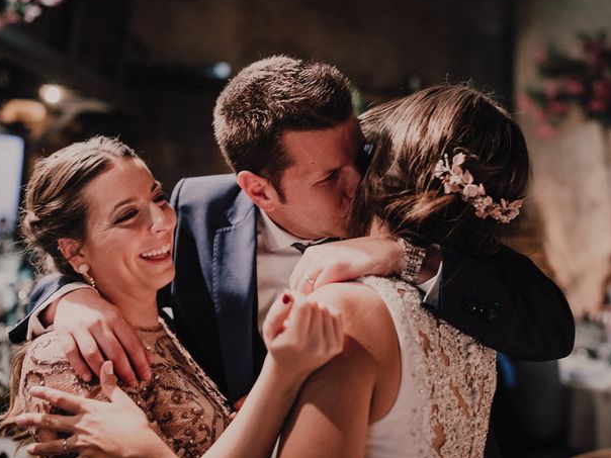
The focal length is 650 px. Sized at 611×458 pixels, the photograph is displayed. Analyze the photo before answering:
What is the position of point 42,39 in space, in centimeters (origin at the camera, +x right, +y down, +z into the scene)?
(-293, -211, 725)

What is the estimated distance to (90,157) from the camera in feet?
5.45

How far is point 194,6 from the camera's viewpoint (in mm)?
10023

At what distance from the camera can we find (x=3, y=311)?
15.3 ft

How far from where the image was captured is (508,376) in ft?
12.9

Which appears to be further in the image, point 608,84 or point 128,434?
point 608,84

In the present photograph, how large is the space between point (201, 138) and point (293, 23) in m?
2.22

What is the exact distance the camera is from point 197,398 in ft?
5.06

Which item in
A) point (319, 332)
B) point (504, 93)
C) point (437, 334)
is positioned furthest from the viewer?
point (504, 93)

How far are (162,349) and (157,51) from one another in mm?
9265

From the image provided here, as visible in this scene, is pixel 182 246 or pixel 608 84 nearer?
pixel 182 246

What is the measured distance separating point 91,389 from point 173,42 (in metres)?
9.40

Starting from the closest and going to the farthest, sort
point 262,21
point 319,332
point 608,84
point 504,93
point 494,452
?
point 319,332 < point 494,452 < point 608,84 < point 504,93 < point 262,21

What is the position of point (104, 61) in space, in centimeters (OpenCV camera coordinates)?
(-275, -230, 889)

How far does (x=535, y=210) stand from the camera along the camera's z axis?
25.0 ft

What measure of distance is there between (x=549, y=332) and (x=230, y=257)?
903mm

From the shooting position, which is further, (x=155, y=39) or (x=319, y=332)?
(x=155, y=39)

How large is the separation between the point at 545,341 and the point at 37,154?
860cm

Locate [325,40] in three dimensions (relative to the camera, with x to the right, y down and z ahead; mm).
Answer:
(293, -2796, 9688)

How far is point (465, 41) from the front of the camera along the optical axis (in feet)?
31.2

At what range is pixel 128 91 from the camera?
9.66 meters

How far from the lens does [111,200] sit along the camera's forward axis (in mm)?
1636

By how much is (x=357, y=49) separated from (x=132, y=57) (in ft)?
11.0
